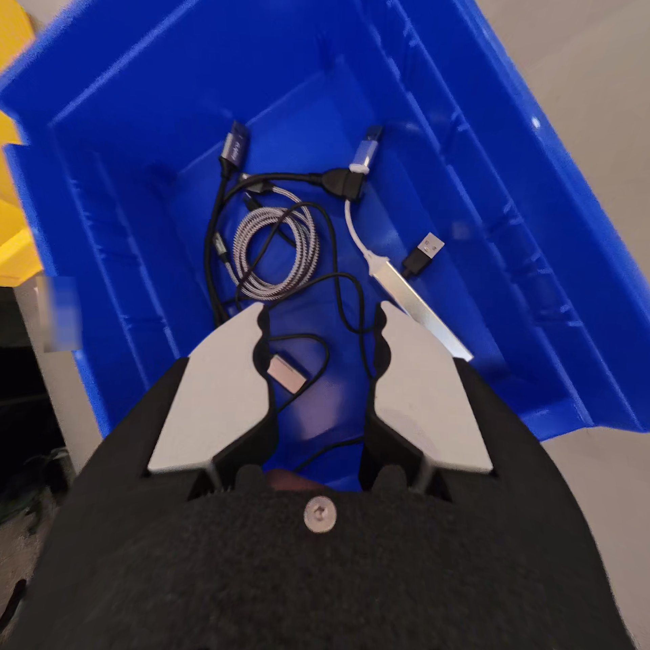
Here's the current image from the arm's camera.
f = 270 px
I want to know how far pixel (x=10, y=557) is from the camera.
A. 215.2 cm
B. 87.9 cm
C. 137.6 cm
D. 336.7 cm
C. 137.6 cm
How far apart are pixel (x=453, y=304) and the silver screw at (x=319, y=516) in real space, point to point?
A. 16.9 cm
B. 28.9 cm
C. 49.4 cm
A. 16.9 cm
Tell me the distance between pixel (x=593, y=438) and pixel (x=518, y=0).
A. 16.9 cm
B. 10.0 cm
C. 28.6 cm
C. 28.6 cm
